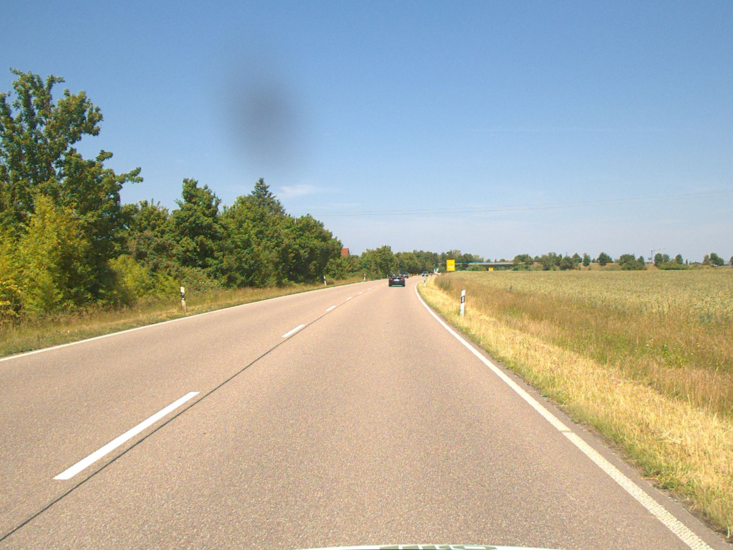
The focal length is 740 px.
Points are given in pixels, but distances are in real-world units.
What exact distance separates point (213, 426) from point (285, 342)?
872cm

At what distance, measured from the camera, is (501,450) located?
6.42m

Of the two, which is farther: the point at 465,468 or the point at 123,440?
the point at 123,440

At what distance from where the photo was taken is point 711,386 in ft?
31.7

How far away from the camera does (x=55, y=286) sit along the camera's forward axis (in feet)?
76.3

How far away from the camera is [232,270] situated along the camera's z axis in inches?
1891

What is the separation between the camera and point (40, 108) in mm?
28371

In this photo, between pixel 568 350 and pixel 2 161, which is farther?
pixel 2 161

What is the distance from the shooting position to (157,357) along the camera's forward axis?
13.2m

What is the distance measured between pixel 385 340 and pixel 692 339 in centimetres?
642

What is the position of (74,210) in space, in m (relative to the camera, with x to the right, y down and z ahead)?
(-10.01, -2.10, 25.83)

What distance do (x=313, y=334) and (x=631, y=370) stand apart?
8.14m

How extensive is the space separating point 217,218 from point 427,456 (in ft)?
142

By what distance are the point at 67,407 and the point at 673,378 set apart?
8.14 m

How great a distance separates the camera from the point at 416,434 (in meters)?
7.13

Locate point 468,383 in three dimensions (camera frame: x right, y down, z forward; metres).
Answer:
(1.43, 1.44, 10.28)

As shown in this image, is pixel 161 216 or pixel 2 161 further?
pixel 161 216

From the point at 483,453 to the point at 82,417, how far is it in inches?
164

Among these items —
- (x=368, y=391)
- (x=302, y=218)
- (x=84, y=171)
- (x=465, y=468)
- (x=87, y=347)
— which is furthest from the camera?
(x=302, y=218)

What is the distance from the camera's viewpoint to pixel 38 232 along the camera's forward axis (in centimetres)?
2460

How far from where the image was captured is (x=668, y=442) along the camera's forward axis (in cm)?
659

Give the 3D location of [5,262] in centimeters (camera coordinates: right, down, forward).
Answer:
(-1092, -36, 2294)

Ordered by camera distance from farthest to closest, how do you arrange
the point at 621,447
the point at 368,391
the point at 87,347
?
the point at 87,347, the point at 368,391, the point at 621,447
